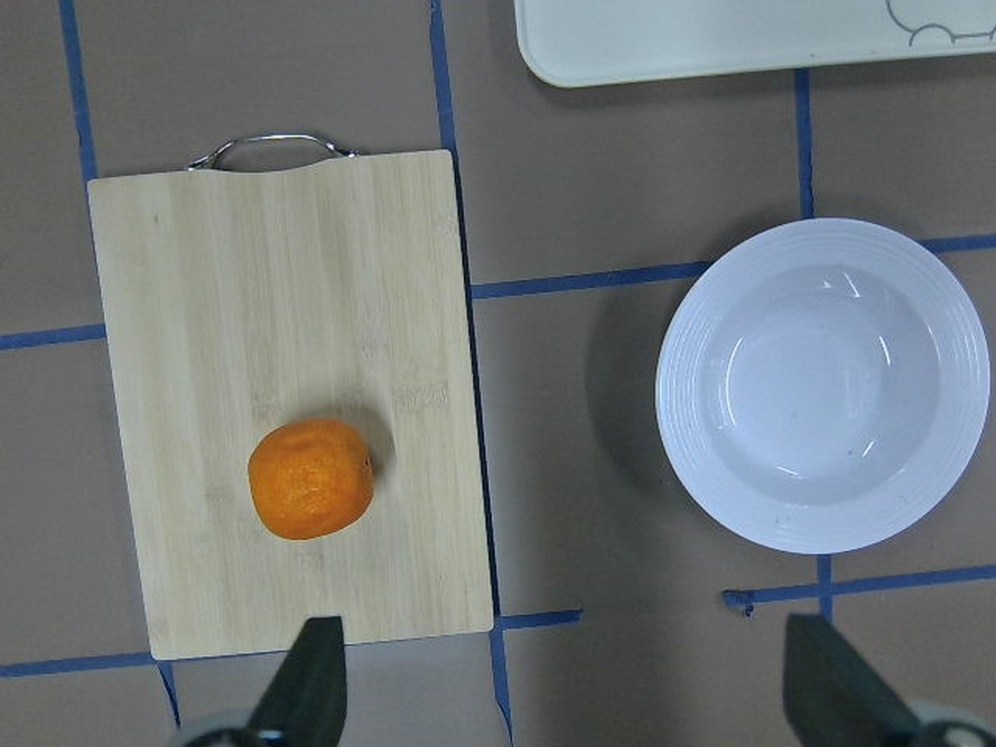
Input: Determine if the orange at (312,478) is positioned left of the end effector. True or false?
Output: true
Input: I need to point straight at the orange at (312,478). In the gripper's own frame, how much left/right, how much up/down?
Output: left: 0.127 m / down: 0.033 m
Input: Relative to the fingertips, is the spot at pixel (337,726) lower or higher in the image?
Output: lower
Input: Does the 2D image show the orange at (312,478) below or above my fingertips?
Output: above
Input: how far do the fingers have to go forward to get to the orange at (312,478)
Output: around 0.271 m
